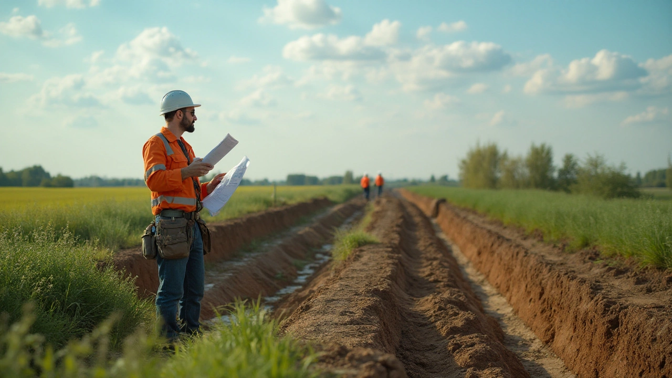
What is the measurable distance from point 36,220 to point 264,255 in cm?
516

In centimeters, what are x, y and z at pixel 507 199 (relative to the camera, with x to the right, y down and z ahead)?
(635, 40, 1703)

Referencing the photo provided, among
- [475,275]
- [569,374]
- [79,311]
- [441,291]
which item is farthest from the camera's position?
[475,275]

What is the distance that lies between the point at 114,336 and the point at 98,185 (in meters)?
65.0

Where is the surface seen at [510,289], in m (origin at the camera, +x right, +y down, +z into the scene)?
(3.26, 1.87, 8.61)

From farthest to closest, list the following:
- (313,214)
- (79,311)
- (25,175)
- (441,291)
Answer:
1. (25,175)
2. (313,214)
3. (441,291)
4. (79,311)

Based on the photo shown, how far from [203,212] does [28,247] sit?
855cm

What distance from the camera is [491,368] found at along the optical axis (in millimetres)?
4250

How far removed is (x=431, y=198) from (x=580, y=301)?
29.8 m

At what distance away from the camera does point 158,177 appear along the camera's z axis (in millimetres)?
3693

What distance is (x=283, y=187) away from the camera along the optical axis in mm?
55250

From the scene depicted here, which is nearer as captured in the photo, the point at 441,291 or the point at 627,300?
the point at 627,300

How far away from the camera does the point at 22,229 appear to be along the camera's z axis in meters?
6.23

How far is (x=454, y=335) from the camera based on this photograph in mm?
5074

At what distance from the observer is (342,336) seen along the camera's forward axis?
3.91 metres

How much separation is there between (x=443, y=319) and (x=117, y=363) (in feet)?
14.8

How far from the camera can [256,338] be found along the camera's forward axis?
2.47 metres

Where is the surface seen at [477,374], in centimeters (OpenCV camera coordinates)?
(127, 167, 415)

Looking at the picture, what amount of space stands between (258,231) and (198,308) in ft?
29.6

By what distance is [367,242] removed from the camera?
1059cm

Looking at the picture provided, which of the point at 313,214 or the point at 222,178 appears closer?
the point at 222,178

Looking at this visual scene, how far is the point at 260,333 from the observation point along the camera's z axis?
8.92 ft

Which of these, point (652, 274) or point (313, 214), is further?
point (313, 214)
